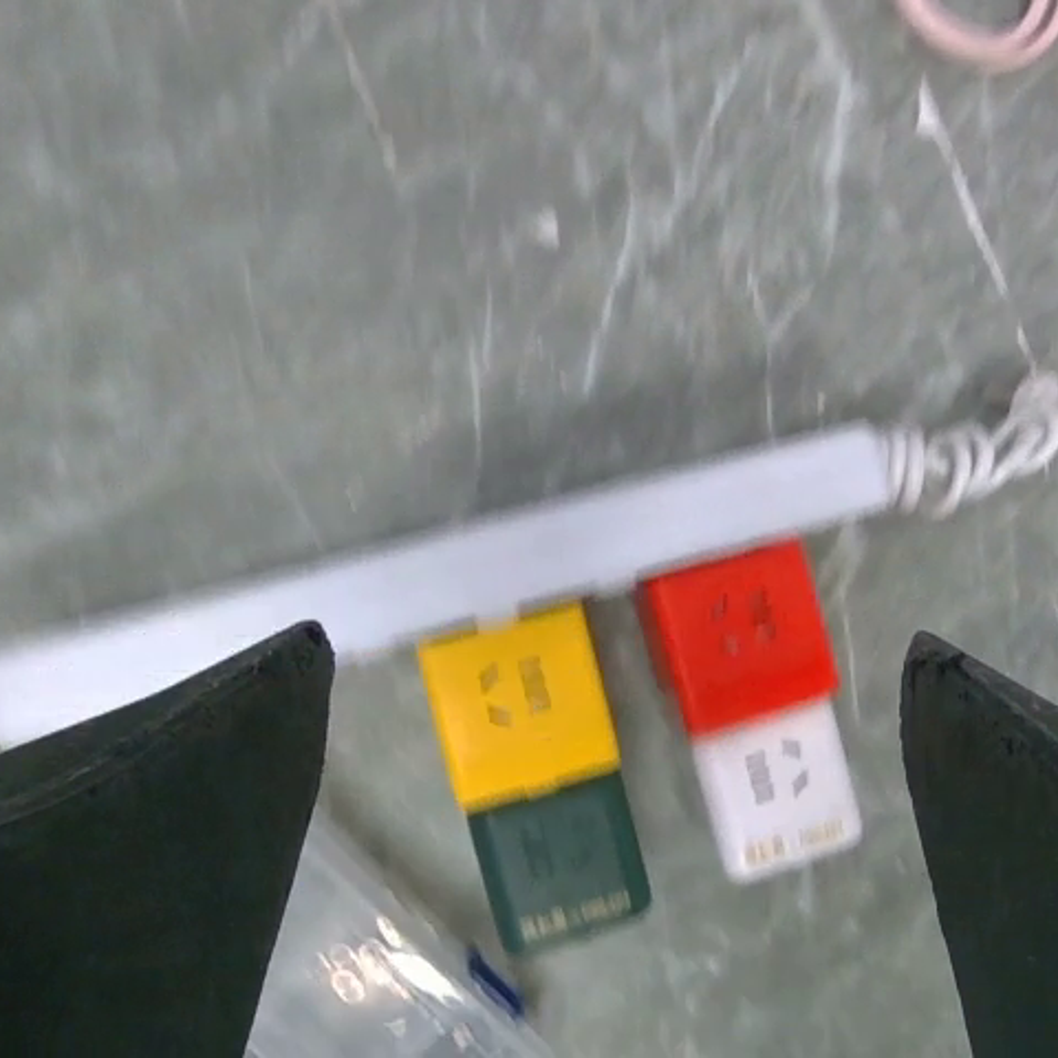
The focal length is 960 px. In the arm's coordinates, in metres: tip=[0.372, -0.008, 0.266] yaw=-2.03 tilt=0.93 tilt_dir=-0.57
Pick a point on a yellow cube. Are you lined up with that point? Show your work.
Yellow cube: at (510, 677)
Going straight down, the gripper lands at: (555, 604)
Error right in the picture ≈ -0.014 m
Error up in the picture ≈ -0.025 m
Picture right, in the arm's axes = (cos(yaw), sin(yaw)) = (cos(-2.03), sin(-2.03)) = (-0.443, -0.896)
Picture up, in the arm's axes = (-sin(yaw), cos(yaw)) = (0.896, -0.443)
Move = error right × picture right + error up × picture up = -0.014 × (-0.443, -0.896) + (-0.025) × (0.896, -0.443) = (-0.016, 0.024) m
Target = tip + move = (0.372, -0.008) + (-0.016, 0.024) = (0.356, 0.016) m
Length of the move = √((-0.016)² + 0.024²) = 0.029 m
Lined up (within 0.02 m)? 0.029 ≥ 0.02, so no
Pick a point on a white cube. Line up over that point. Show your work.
White cube: at (770, 761)
Going straight down, the gripper lands at: (555, 604)
Error right in the picture ≈ 0.081 m
Error up in the picture ≈ -0.058 m
Picture right, in the arm's axes = (cos(yaw), sin(yaw)) = (cos(-2.03), sin(-2.03)) = (-0.443, -0.896)
Picture up, in the arm's axes = (-sin(yaw), cos(yaw)) = (0.896, -0.443)
Move = error right × picture right + error up × picture up = 0.081 × (-0.443, -0.896) + (-0.058) × (0.896, -0.443) = (-0.088, -0.047) m
Target = tip + move = (0.372, -0.008) + (-0.088, -0.047) = (0.284, -0.055) m
Length of the move = √((-0.088)² + (-0.047)²) = 0.100 m
Lined up already (within 0.02 m)? 0.100 ≥ 0.02, so no
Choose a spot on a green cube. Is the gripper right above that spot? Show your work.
Green cube: at (556, 843)
Going straight down, the gripper lands at: (555, 604)
Error right in the picture ≈ 0.003 m
Error up in the picture ≈ -0.085 m
Picture right, in the arm's axes = (cos(yaw), sin(yaw)) = (cos(-2.03), sin(-2.03)) = (-0.443, -0.896)
Picture up, in the arm's axes = (-sin(yaw), cos(yaw)) = (0.896, -0.443)
Move = error right × picture right + error up × picture up = 0.003 × (-0.443, -0.896) + (-0.085) × (0.896, -0.443) = (-0.077, 0.035) m
Target = tip + move = (0.372, -0.008) + (-0.077, 0.035) = (0.295, 0.027) m
Length of the move = √((-0.077)² + 0.035²) = 0.085 m
Lined up (within 0.02 m)? 0.085 ≥ 0.02, so no
